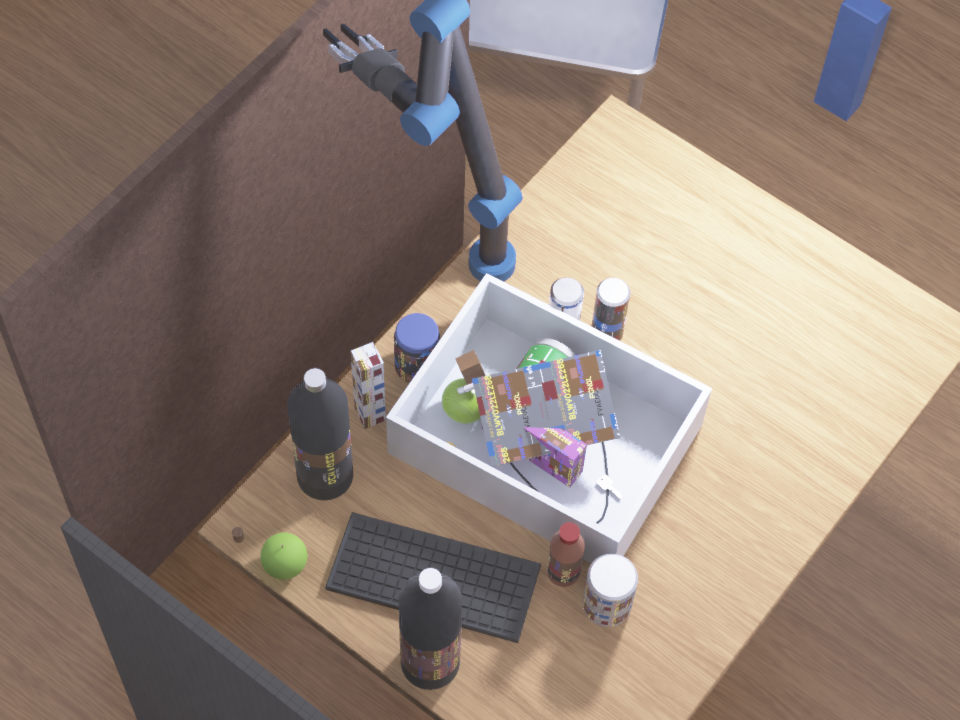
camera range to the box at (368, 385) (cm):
292
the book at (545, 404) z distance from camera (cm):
294
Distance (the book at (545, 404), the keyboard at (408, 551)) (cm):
30
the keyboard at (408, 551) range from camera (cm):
292
